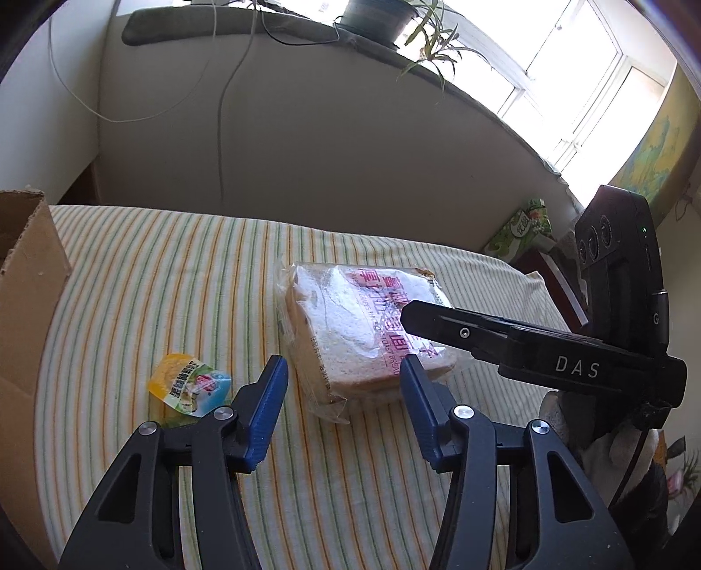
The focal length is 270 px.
Straight-line distance, the spot at (539, 240) to the spot at (377, 243)?
(a) 160 cm
(b) 80 cm
b
Need the camera-distance difference: the spot at (149, 173) minus the spot at (276, 269).
(a) 23 cm
(b) 47 cm
(c) 33 cm
a
How much farther than the spot at (385, 196) is the spot at (539, 240) from the camera?
(a) 3 cm
(b) 10 cm
(c) 6 cm
(d) 17 cm
b
Does the spot at (214, 414) appear deeper in the image than the spot at (387, 461)?
(a) Yes
(b) No
b
Please report the distance between the lens and the spot at (377, 243).
(a) 36 cm
(b) 26 cm
b
How much distance lies between the spot at (149, 173) and the spot at (387, 461), point to point?
(a) 92 cm
(b) 190 cm
(c) 132 cm
(d) 64 cm
d
